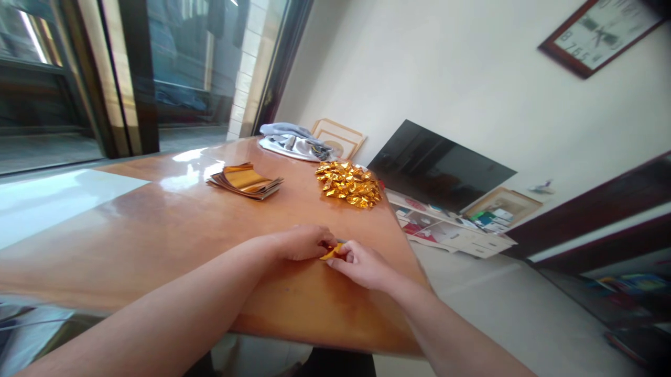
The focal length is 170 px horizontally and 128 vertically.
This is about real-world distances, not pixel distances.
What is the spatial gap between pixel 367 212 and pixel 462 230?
1.92 m

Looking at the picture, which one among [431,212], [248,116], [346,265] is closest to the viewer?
[346,265]

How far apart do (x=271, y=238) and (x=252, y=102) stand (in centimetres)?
141.4

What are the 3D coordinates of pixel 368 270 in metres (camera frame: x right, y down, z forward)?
(0.052, 0.170, 0.278)

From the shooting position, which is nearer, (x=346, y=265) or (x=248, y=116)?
(x=346, y=265)

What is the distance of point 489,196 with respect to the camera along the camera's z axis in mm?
1963

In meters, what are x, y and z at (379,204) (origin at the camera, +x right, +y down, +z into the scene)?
(0.181, 0.063, 0.720)

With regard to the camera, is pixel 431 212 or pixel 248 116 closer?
pixel 248 116

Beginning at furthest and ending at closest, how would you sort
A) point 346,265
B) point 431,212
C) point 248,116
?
point 431,212 → point 248,116 → point 346,265

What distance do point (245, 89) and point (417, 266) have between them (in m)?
1.63

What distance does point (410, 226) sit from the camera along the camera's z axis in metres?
2.10

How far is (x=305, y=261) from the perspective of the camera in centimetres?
33.1

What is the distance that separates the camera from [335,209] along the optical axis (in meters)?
0.55

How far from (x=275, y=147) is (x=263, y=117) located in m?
0.70

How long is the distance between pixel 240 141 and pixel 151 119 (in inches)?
35.26

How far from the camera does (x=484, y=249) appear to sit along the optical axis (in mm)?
2092

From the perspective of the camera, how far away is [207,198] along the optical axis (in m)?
0.38

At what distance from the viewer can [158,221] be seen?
0.954 ft

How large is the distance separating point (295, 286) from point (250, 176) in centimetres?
36.6

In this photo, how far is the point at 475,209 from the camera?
2016 mm

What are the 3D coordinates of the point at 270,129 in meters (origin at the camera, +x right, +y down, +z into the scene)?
(-0.365, -0.470, 0.919)

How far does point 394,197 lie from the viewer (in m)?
1.71
